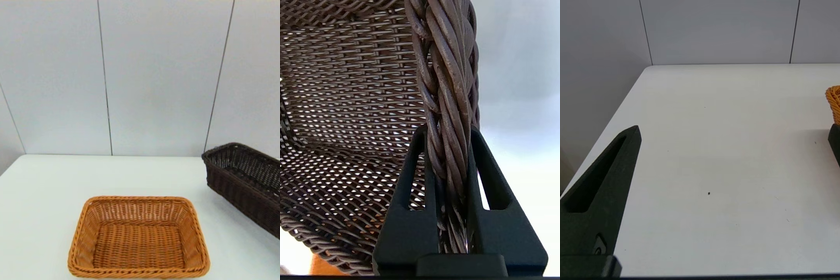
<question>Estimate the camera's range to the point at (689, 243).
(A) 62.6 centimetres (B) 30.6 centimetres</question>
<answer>(B) 30.6 centimetres</answer>
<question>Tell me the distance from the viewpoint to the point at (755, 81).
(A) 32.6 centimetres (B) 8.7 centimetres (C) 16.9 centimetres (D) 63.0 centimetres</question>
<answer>(D) 63.0 centimetres</answer>
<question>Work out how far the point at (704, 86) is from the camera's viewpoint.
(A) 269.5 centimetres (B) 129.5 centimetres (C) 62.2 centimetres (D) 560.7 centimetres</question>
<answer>(C) 62.2 centimetres</answer>
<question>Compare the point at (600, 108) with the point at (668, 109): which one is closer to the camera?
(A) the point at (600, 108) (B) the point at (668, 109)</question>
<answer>(B) the point at (668, 109)</answer>
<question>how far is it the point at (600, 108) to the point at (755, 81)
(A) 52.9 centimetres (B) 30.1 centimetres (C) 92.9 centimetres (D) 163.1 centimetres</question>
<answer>(A) 52.9 centimetres</answer>
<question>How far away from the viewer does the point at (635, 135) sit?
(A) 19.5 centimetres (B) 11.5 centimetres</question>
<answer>(B) 11.5 centimetres</answer>
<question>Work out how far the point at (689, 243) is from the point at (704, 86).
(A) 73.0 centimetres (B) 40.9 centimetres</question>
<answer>(B) 40.9 centimetres</answer>
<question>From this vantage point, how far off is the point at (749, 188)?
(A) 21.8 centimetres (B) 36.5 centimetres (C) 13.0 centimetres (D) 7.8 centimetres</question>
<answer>(B) 36.5 centimetres</answer>
